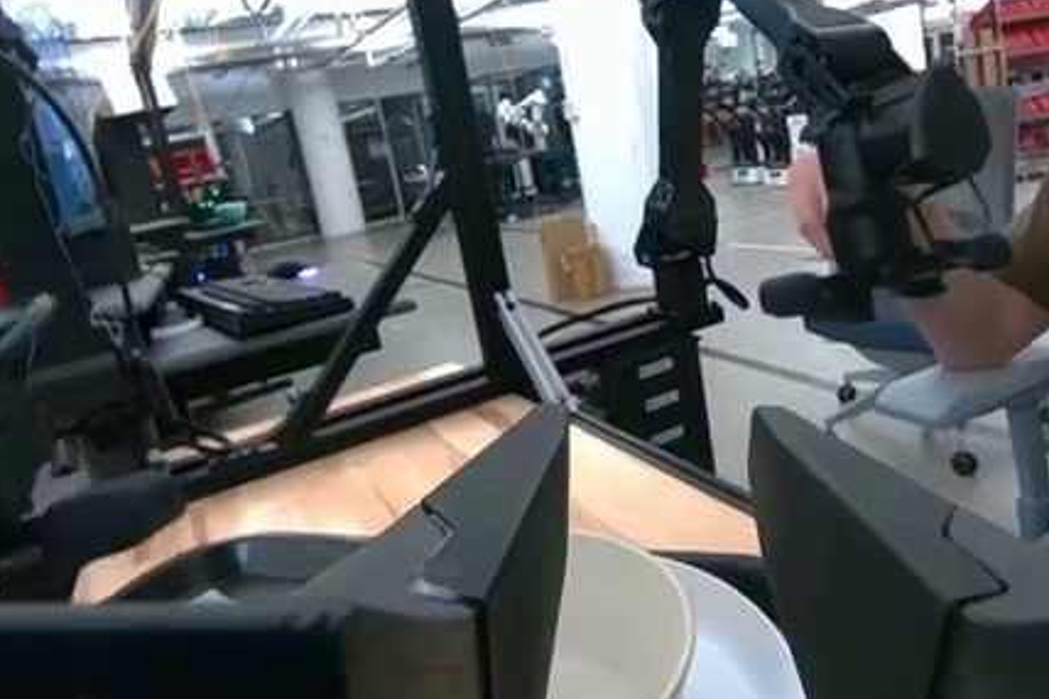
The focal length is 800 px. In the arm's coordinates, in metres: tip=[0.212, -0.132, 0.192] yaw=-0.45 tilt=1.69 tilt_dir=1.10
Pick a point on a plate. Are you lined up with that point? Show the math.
Plate: at (741, 697)
Spot straight below the gripper: below the picture
Gap right in the picture ~ 0.023 m
Gap up in the picture ~ 0.198 m
Picture right, in the arm's axes = (cos(yaw), sin(yaw)) = (cos(-0.45), sin(-0.45)) = (0.900, -0.435)
Picture up, in the arm's axes = (-sin(yaw), cos(yaw)) = (0.435, 0.900)
Move = gap right * picture right + gap up * picture up = 0.023 * (0.900, -0.435) + 0.198 * (0.435, 0.900) = (0.107, 0.168) m
Goal = tip + move = (0.212, -0.132) + (0.107, 0.168) = (0.319, 0.036) m
Length of the move = sqrt(0.107**2 + 0.168**2) = 0.199 m
Lined up (within 0.02 m)? 0.199 >= 0.02, so no
